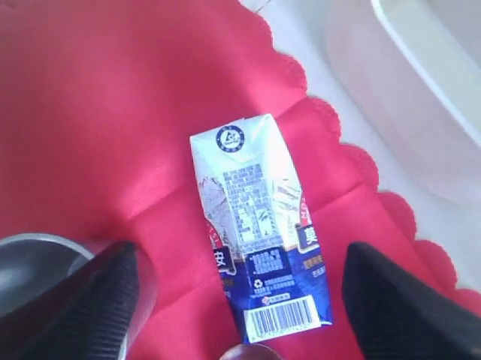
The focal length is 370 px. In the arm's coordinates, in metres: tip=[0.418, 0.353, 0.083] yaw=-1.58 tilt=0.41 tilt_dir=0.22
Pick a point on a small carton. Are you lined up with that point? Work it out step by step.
Small carton: pixel (258, 267)
Going straight down, the gripper lands at: (251, 244)
Offset right in the picture ≈ 0.004 m
Offset up in the picture ≈ -0.010 m
Picture right, in the arm's axes = (cos(yaw), sin(yaw)) = (cos(-1.58), sin(-1.58)) = (-0.009, -1.000)
Picture up, in the arm's axes = (-sin(yaw), cos(yaw)) = (1.000, -0.009)
Move = offset right × picture right + offset up × picture up = 0.004 × (-0.009, -1.000) + (-0.010) × (1.000, -0.009) = (-0.010, -0.004) m
Goal = tip + move = (0.418, 0.353) + (-0.010, -0.004) = (0.408, 0.349) m
Distance to move = √((-0.010)² + (-0.004)²) = 0.011 m
Lined up (within 0.02 m)? 0.011 < 0.02, so yes
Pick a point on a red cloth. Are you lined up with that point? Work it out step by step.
Red cloth: pixel (90, 121)
Going straight down, the gripper lands at: (251, 244)
Offset right in the picture ≈ -0.101 m
Offset up in the picture ≈ 0.063 m
Picture right, in the arm's axes = (cos(yaw), sin(yaw)) = (cos(-1.58), sin(-1.58)) = (-0.009, -1.000)
Picture up, in the arm's axes = (-sin(yaw), cos(yaw)) = (1.000, -0.009)
Move = offset right × picture right + offset up × picture up = -0.101 × (-0.009, -1.000) + 0.063 × (1.000, -0.009) = (0.064, 0.100) m
Goal = tip + move = (0.418, 0.353) + (0.064, 0.100) = (0.482, 0.453) m
Distance to move = √(0.064² + 0.100²) = 0.119 m
Lined up (within 0.02 m)? 0.119 ≥ 0.02, so no
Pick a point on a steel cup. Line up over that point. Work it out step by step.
Steel cup: pixel (34, 259)
Going straight down, the gripper lands at: (251, 244)
Offset right in the picture ≈ -0.115 m
Offset up in the picture ≈ -0.015 m
Picture right, in the arm's axes = (cos(yaw), sin(yaw)) = (cos(-1.58), sin(-1.58)) = (-0.009, -1.000)
Picture up, in the arm's axes = (-sin(yaw), cos(yaw)) = (1.000, -0.009)
Move = offset right × picture right + offset up × picture up = -0.115 × (-0.009, -1.000) + (-0.015) × (1.000, -0.009) = (-0.014, 0.115) m
Goal = tip + move = (0.418, 0.353) + (-0.014, 0.115) = (0.404, 0.468) m
Distance to move = √((-0.014)² + 0.115²) = 0.116 m
Already lined up (within 0.02 m)? 0.116 ≥ 0.02, so no
